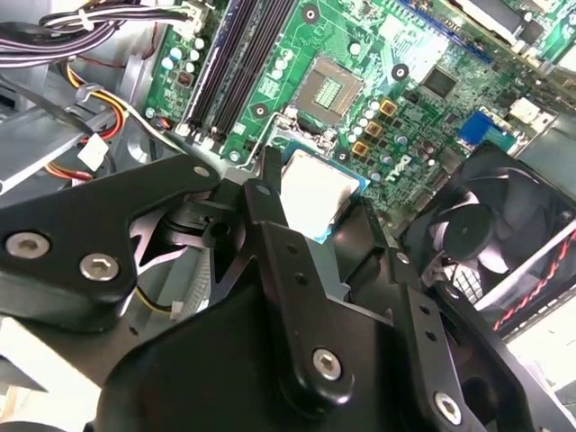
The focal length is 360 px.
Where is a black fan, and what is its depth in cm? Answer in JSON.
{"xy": [477, 234], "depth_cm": 20.0}
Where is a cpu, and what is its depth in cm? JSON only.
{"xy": [315, 189], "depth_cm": 14.8}
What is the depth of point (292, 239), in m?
0.09
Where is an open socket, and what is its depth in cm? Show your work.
Position in the image: (330, 90)
Edges: (315, 117), (342, 68)
Size in the image = √((342 − 315)² + (117 − 68)²) = 56 px
True size ≈ 3.9 cm
Distance from the camera = focal length × true size / size in the image = 360 × 3.9 / 56 = 25.1 cm
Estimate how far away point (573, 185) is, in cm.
19.4
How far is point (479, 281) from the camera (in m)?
0.19
